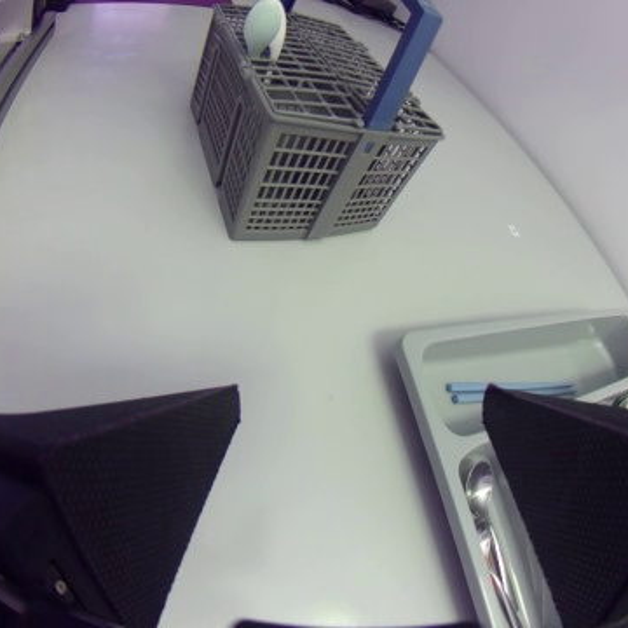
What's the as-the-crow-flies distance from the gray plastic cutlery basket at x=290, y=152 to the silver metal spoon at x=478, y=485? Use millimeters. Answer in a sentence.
I get 260 mm.
